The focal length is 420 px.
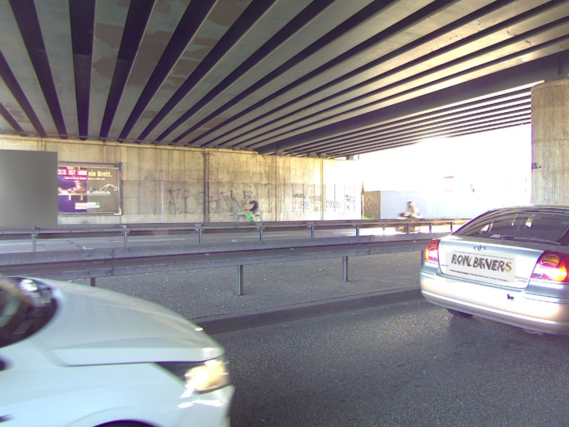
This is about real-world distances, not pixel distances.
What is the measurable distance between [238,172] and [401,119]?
12.0m

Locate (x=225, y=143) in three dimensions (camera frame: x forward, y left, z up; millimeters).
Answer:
(28664, 4079, 4612)

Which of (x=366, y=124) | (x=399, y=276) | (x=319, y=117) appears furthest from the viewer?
(x=366, y=124)

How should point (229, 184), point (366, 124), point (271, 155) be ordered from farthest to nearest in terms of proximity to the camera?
point (271, 155) > point (229, 184) > point (366, 124)

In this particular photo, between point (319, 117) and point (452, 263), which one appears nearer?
point (452, 263)

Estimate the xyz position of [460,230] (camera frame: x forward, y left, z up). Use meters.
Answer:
(5.13, -2.06, -0.19)

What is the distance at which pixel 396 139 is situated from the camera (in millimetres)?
28529

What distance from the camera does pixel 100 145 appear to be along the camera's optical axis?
924 inches

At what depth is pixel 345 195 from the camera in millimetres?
34187

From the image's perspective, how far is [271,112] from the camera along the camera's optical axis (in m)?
18.6

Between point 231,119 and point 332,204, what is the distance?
50.6 feet

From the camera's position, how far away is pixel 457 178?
229ft

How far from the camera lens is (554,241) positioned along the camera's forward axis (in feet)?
14.4

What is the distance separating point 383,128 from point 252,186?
9948mm

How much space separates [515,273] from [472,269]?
40 centimetres

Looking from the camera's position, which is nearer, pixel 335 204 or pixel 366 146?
pixel 366 146

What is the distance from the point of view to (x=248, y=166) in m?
29.0

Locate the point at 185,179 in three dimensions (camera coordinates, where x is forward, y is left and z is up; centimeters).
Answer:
(2644, 633, 208)

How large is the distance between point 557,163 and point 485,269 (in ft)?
33.4

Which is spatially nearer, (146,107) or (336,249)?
(336,249)

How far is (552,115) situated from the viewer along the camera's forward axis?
500 inches

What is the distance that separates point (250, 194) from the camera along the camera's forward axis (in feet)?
95.8

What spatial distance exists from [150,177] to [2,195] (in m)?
7.83
